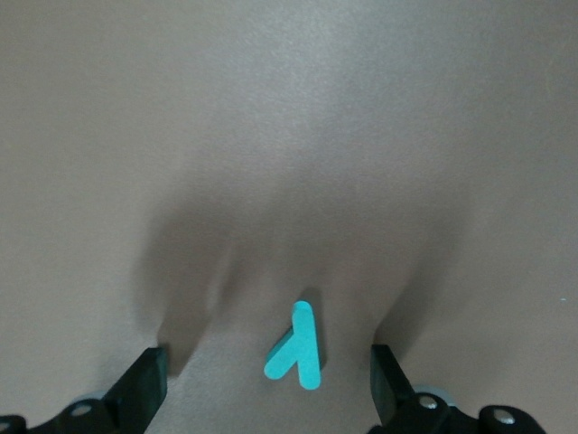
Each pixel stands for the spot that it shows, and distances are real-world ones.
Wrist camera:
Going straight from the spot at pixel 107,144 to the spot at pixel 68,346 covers 9 centimetres.
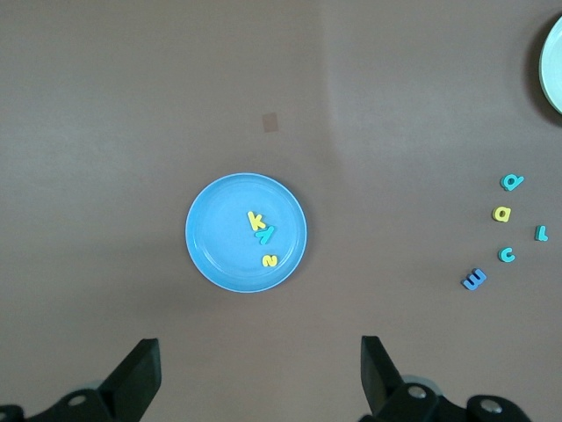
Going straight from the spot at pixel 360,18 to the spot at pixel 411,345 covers 56 centimetres.
